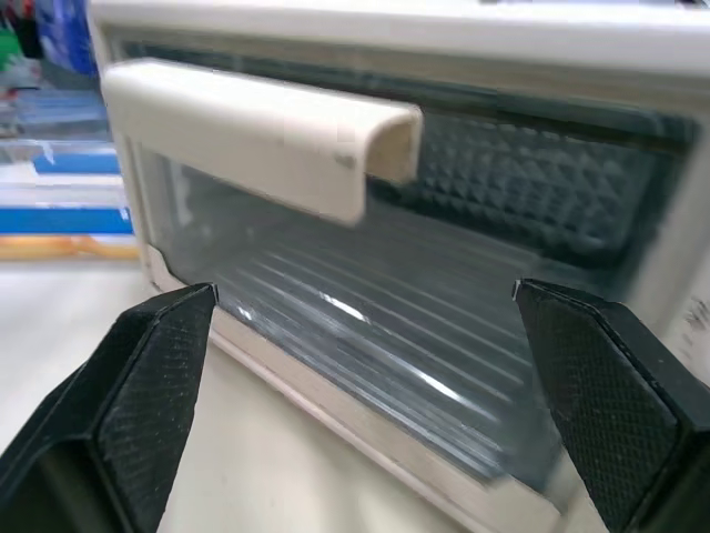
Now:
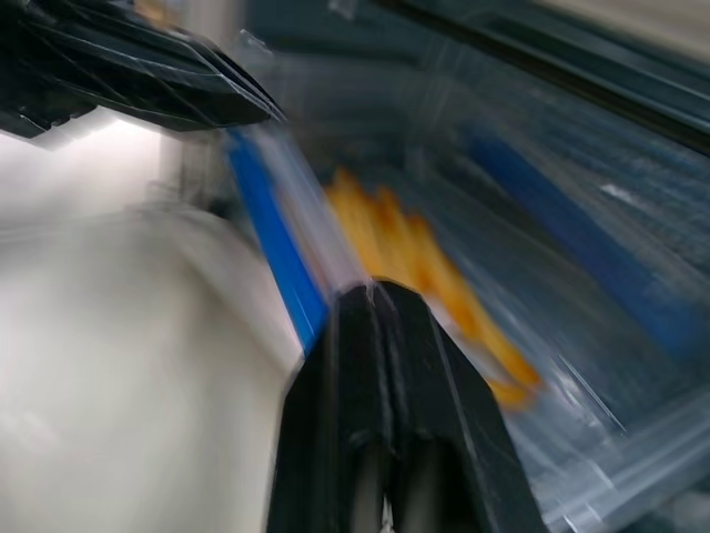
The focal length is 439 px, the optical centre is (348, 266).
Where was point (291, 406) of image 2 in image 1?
on the gripper
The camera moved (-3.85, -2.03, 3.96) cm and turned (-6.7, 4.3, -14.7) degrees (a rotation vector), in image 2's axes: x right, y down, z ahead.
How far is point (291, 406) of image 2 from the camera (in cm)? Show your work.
Match in image 1: it moves with the camera, so can't triangulate
Estimated depth: about 6.3 cm
